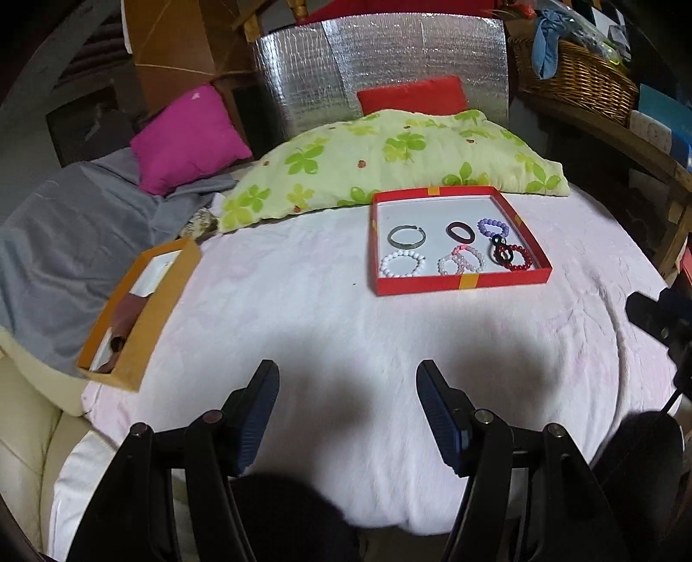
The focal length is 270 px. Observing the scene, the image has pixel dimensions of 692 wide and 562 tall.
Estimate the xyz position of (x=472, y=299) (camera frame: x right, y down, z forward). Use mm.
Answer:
(172, 3, 331)

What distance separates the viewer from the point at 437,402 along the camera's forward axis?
90 millimetres

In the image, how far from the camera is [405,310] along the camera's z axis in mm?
345

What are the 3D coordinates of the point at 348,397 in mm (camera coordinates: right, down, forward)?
(3, 111, 280)

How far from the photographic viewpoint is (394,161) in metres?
0.509

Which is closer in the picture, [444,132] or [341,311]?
[341,311]

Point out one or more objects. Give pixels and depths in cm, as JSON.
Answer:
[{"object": "red tray", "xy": [458, 283], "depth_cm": 33.7}, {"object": "green pillow", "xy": [389, 159], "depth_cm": 51.1}, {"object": "orange box", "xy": [138, 320], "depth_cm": 36.2}]

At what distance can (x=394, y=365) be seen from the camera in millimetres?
296

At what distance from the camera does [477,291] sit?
0.339m

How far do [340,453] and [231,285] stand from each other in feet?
1.146

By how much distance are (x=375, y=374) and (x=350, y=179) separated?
0.414m

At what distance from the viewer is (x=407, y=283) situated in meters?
0.348

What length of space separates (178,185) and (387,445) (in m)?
0.895

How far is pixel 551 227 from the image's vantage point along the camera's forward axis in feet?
1.340

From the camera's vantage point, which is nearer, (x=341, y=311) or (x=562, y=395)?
(x=562, y=395)

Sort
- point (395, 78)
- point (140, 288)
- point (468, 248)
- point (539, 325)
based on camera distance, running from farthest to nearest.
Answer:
point (395, 78) > point (140, 288) > point (468, 248) > point (539, 325)

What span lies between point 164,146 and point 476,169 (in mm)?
922

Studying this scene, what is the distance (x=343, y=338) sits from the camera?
0.334m
